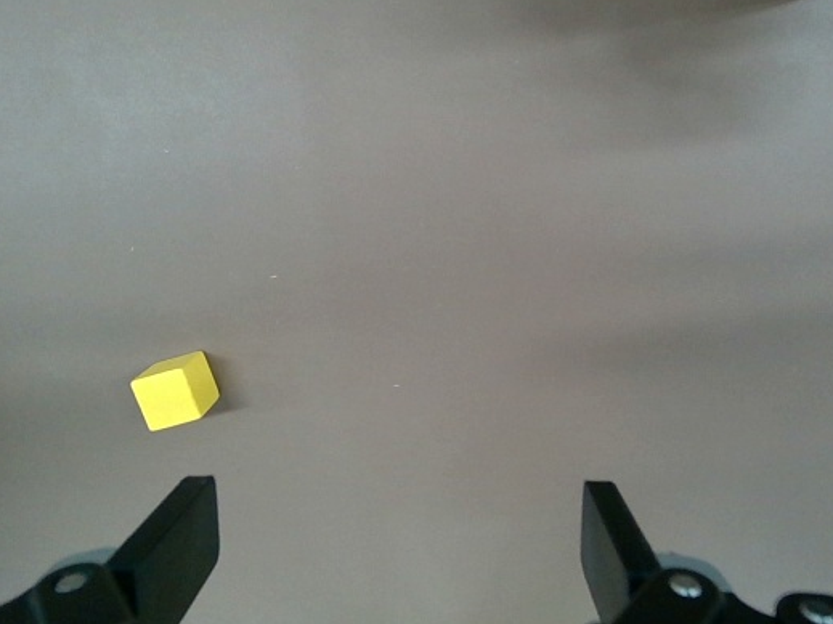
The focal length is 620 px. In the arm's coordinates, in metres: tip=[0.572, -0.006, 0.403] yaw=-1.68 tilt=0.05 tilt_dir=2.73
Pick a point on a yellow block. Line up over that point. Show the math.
Yellow block: at (177, 388)
Spot straight below the gripper: (437, 262)
Gap right in the picture ≈ -0.223 m
Gap up in the picture ≈ -0.099 m
Picture right, in the arm's axes = (cos(yaw), sin(yaw)) = (cos(-1.68), sin(-1.68)) = (-0.109, -0.994)
Picture up, in the arm's axes = (-sin(yaw), cos(yaw)) = (0.994, -0.109)
Move = gap right * picture right + gap up * picture up = -0.223 * (-0.109, -0.994) + (-0.099) * (0.994, -0.109) = (-0.074, 0.232) m
Goal = tip + move = (0.572, -0.006) + (-0.074, 0.232) = (0.498, 0.226) m
Length of the move = sqrt((-0.074)^2 + 0.232^2) = 0.244 m
Lined up before moving (within 0.02 m)? 0.244 >= 0.02, so no
